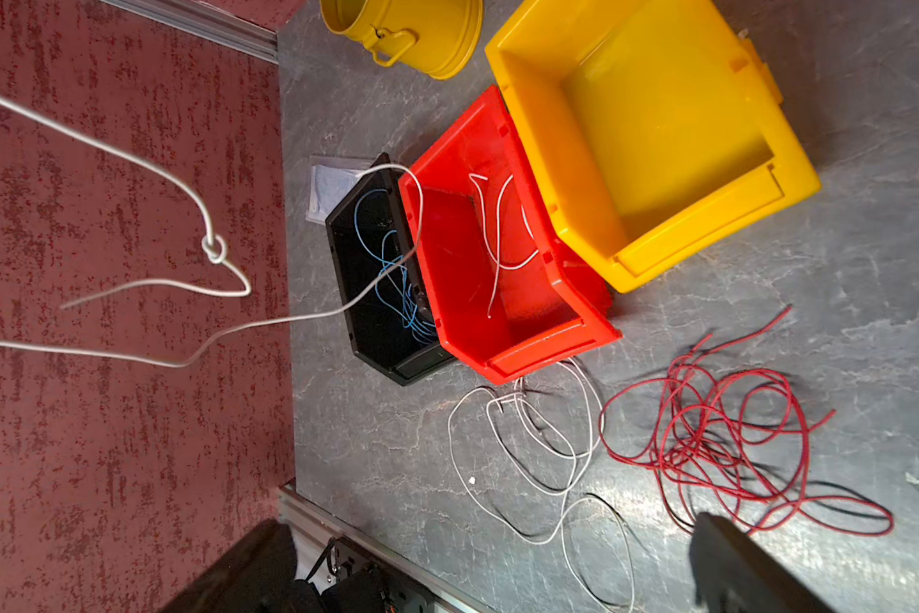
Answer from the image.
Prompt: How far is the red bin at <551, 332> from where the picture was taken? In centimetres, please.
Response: 31.3

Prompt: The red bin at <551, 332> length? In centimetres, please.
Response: 18.2

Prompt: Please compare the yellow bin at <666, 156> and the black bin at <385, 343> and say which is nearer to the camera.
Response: yellow bin

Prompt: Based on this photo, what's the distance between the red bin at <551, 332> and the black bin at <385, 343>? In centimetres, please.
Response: 20.5

